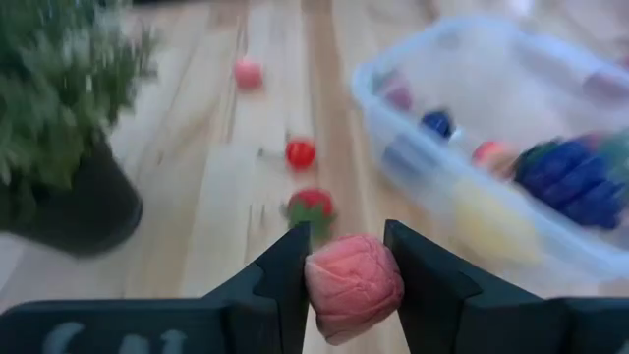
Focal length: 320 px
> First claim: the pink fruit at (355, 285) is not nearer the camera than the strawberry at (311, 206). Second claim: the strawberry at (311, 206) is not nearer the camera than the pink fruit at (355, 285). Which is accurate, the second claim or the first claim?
The second claim.
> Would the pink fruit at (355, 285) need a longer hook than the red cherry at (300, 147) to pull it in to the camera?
No.
